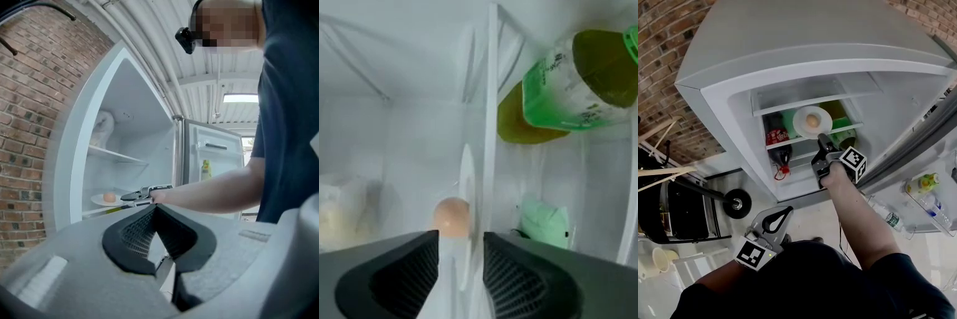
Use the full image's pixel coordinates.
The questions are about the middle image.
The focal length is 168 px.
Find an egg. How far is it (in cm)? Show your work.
Position in the image: (453, 217)
Endpoints: (451, 198), (451, 237)
Apparent size = 237 - 198 = 39 px
True size ≈ 3.5 cm
Depth = focal length * true size / apparent size = 168 * 3.5 / 39 = 15.1 cm
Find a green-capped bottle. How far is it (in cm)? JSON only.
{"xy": [589, 77], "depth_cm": 12.2}
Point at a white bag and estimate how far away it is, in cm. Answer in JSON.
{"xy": [325, 210], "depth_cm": 23.1}
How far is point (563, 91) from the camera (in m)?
0.14
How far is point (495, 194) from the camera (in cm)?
40.5
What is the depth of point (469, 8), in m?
0.14
